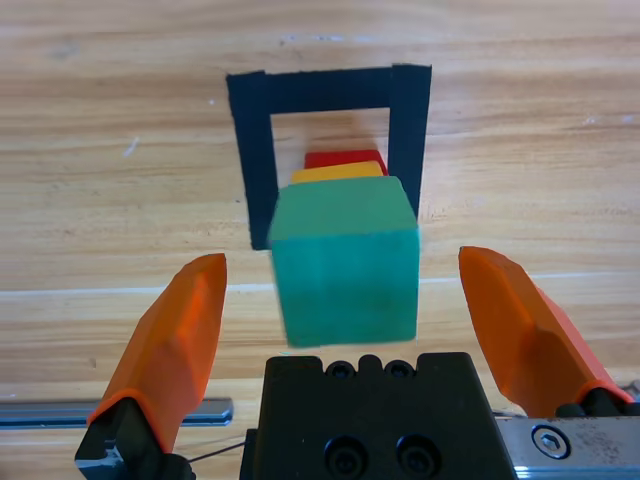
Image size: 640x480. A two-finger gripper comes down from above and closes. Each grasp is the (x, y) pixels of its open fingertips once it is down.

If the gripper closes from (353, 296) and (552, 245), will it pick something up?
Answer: No

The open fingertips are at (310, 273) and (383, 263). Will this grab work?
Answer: No

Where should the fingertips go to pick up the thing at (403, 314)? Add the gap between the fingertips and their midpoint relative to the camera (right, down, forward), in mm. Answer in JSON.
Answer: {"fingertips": [[254, 251], [434, 238]], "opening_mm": 65, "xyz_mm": [9, 1, 142]}

